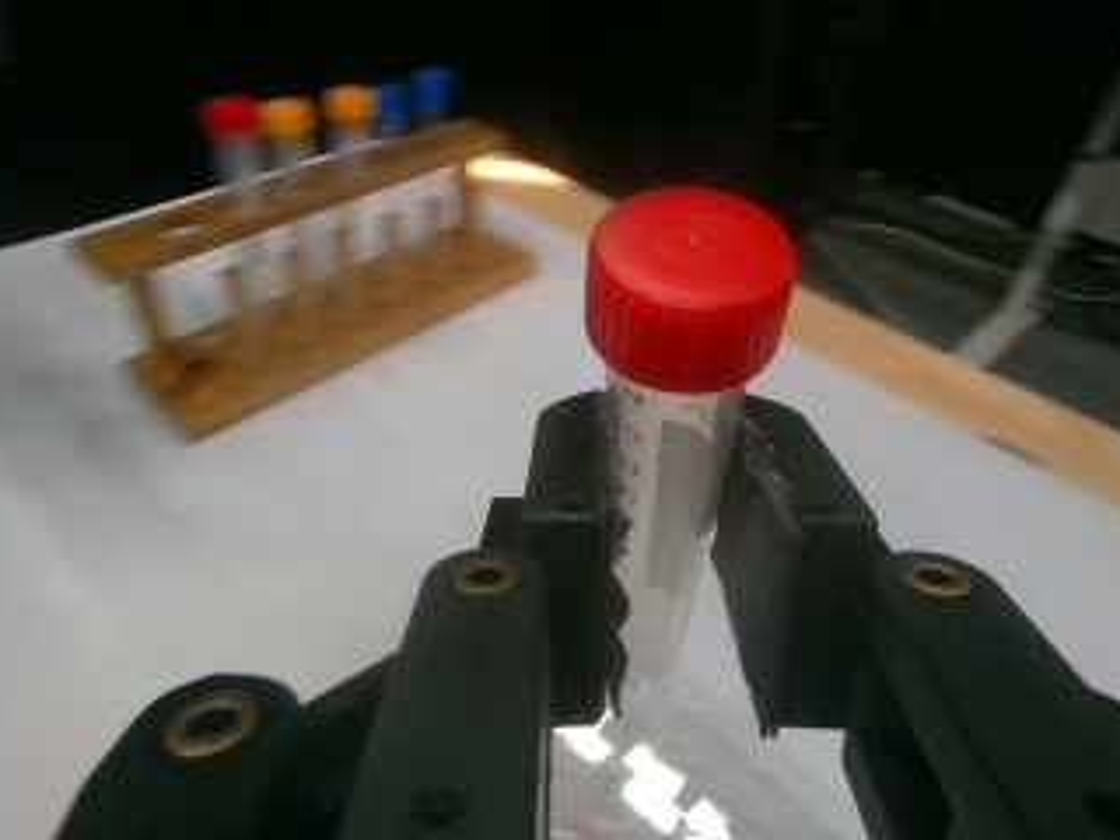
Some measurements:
[INFO] the red cap located at (x=691, y=260) est. width: 1.7 cm
[INFO] depth at the orange cap located at (x=285, y=113): 36.9 cm
[INFO] lens-to-red cap located at (x=691, y=260) distance: 6.4 cm
